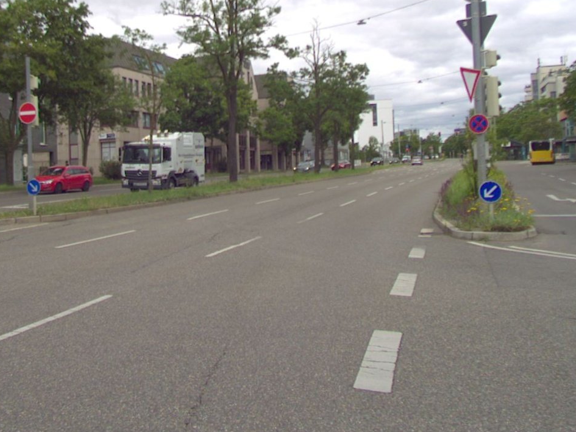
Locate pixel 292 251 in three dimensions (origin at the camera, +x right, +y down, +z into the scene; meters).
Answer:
(0.04, 0.57, 10.41)

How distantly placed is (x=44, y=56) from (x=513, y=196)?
26.5 meters

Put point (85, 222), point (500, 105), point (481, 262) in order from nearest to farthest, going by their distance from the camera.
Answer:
point (481, 262)
point (500, 105)
point (85, 222)

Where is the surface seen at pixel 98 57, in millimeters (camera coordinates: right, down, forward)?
(-11488, -9339, 35203)

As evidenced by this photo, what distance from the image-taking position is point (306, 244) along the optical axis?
11.4 m

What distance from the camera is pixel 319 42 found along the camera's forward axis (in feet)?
167

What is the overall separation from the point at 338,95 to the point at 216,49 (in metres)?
23.9

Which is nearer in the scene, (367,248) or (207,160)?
(367,248)

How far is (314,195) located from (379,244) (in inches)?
717

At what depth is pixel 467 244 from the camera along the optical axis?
1237 cm

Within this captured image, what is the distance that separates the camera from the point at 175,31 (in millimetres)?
31157

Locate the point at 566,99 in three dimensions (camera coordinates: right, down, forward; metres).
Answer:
(32.37, -13.58, 77.16)

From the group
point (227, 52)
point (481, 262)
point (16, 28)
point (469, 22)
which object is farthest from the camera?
point (16, 28)

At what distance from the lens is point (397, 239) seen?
12.5 metres

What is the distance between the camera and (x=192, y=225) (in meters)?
14.8

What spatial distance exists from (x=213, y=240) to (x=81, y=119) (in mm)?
29864

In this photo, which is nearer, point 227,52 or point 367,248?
point 367,248

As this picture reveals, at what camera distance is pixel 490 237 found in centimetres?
1223

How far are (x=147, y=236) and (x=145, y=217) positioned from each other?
4701 mm

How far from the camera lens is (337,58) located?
61642mm

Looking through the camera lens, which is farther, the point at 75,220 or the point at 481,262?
the point at 75,220

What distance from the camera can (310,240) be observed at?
39.3 feet

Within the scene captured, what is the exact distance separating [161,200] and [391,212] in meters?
7.83
